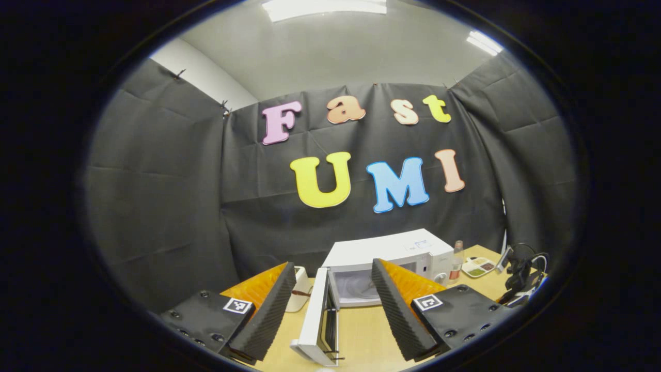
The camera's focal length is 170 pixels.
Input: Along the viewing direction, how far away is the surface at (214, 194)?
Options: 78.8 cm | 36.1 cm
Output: 78.8 cm
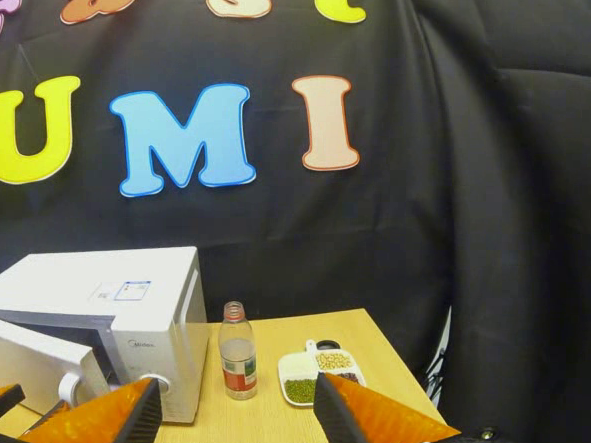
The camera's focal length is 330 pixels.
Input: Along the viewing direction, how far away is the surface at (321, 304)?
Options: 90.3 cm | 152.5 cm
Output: 90.3 cm
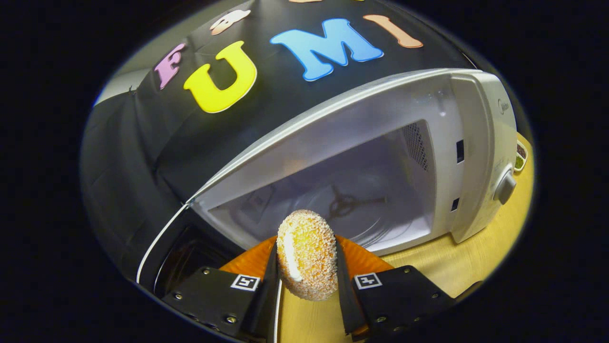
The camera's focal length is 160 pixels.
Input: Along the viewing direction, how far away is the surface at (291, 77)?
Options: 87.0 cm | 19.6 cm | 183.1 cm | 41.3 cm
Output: 41.3 cm
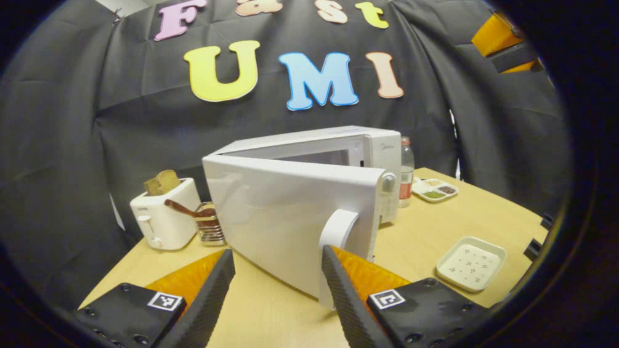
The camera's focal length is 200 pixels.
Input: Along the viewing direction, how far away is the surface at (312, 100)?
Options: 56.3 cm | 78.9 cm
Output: 78.9 cm
